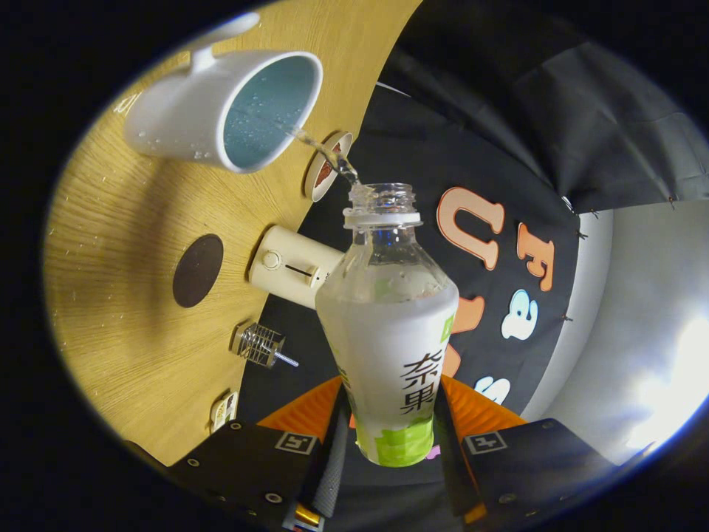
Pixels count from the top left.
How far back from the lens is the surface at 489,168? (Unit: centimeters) About 84.4 cm.
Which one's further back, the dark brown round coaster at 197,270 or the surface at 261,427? That would be the dark brown round coaster at 197,270.
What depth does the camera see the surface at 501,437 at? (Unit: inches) Depth: 2.1 in.
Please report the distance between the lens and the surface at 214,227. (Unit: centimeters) Roughly 25.0 cm from the viewpoint.
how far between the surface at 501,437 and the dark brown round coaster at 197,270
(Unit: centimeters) Roughly 30.4 cm in a straight line.
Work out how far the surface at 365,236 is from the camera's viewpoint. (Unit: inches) That's 3.7 in.
